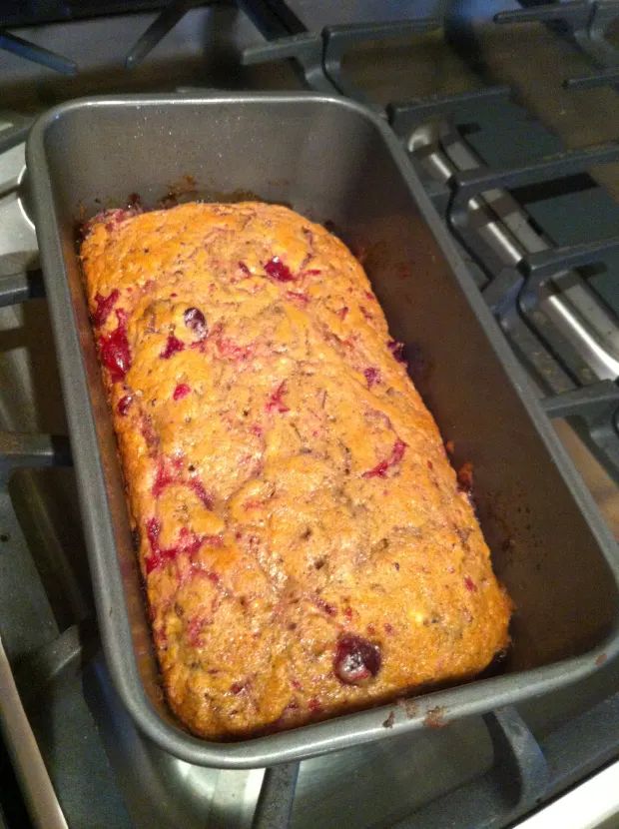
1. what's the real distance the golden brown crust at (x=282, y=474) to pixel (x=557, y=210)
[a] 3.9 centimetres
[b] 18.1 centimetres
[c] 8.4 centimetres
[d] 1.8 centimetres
b
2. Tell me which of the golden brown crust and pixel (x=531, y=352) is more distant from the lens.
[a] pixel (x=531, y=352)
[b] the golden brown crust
a
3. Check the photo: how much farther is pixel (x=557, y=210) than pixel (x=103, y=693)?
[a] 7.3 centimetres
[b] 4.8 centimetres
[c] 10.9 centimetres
c
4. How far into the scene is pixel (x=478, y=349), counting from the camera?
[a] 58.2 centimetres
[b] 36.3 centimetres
b
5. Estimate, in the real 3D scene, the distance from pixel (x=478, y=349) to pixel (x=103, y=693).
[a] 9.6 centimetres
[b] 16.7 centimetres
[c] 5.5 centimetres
b
